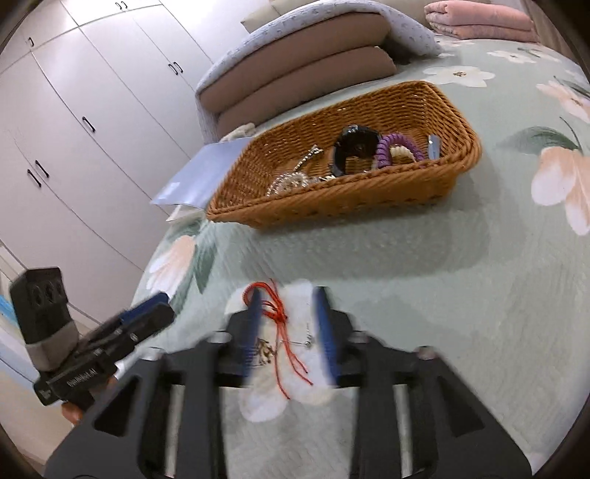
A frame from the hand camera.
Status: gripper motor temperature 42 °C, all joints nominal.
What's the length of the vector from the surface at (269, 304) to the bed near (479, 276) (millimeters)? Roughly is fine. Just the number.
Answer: 179
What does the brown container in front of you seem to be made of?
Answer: It seems to be made of woven wicker.
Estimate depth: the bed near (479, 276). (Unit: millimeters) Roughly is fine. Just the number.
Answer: 117
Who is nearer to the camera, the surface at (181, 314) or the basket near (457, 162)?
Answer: basket near (457, 162)
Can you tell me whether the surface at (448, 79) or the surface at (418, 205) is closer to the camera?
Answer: surface at (418, 205)
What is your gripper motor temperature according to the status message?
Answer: 42 °C
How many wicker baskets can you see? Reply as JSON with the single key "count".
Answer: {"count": 1}
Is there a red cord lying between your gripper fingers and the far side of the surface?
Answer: Yes, there is.
